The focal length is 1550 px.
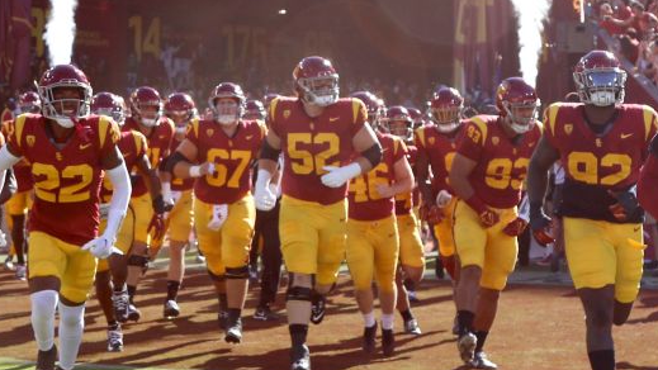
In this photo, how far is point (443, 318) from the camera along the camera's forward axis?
14083 mm

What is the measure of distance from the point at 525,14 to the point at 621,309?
66.1 feet

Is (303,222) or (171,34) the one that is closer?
(303,222)

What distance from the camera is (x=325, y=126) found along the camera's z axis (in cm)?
1053

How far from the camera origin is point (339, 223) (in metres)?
10.7

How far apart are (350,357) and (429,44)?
76.2ft

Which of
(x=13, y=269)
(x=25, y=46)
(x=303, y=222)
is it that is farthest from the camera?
(x=25, y=46)

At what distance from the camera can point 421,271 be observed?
13743 millimetres

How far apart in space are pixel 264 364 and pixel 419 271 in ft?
9.84

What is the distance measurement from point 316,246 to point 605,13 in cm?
1703

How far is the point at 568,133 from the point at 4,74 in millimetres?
21610

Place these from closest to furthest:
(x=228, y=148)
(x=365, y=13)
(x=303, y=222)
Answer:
(x=303, y=222) < (x=228, y=148) < (x=365, y=13)

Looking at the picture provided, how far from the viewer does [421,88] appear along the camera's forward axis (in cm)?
3450

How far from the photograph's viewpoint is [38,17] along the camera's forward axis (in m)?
31.7

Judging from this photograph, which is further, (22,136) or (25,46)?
(25,46)

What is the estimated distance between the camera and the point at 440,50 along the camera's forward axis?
34.3 metres

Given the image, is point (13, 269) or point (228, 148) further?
point (13, 269)

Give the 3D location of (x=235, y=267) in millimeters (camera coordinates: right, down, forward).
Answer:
(-750, 664, 12326)

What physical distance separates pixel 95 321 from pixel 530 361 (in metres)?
4.38

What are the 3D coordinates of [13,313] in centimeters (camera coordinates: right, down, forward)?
(-291, 118, 1417)

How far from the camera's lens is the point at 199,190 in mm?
13152

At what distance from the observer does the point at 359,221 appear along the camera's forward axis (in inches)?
453

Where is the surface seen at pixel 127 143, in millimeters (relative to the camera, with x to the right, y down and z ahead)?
(-1547, -316, 11847)
